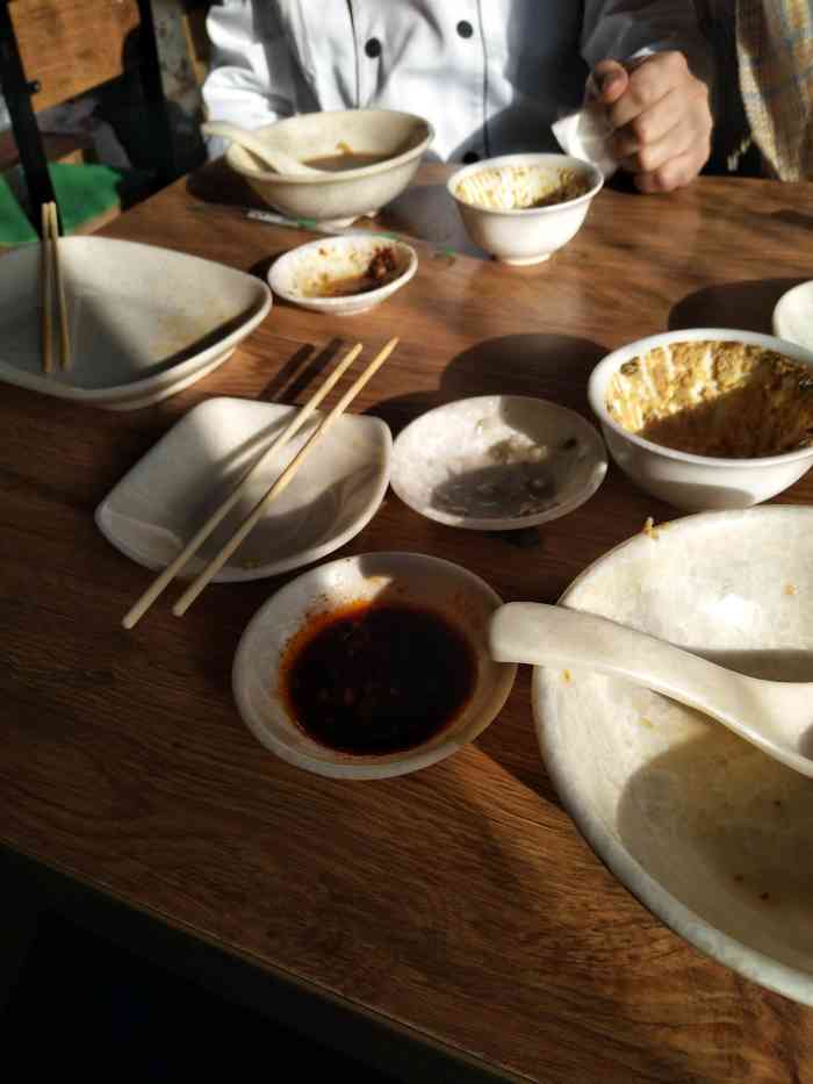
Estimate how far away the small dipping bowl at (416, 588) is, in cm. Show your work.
Edges: (232, 668), (517, 668)
True size ≈ 11.3 cm
Apparent size = 517 − 232 = 285 px
Focal length ≈ 810 px
Distance from the camera = focal length × true size ÷ apparent size = 810 × 11.3 ÷ 285 = 32.1 cm
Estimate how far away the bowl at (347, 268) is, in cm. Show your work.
Edges: (269, 287), (417, 257)
True size ≈ 10.6 cm
Apparent size = √((417 − 269)² + (287 − 257)²) = 151 px
Distance from the camera = focal length × true size ÷ apparent size = 810 × 10.6 ÷ 151 = 56.9 cm
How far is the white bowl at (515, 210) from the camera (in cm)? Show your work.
Edges: (446, 183), (604, 183)
True size ≈ 11.3 cm
Apparent size = 604 − 446 = 158 px
Distance from the camera = focal length × true size ÷ apparent size = 810 × 11.3 ÷ 158 = 57.9 cm
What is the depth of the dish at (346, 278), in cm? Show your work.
Edges: (270, 288), (417, 257)
True size ≈ 10.6 cm
Apparent size = √((417 − 270)² + (288 − 257)²) = 150 px
Distance from the camera = focal length × true size ÷ apparent size = 810 × 10.6 ÷ 150 = 57.2 cm
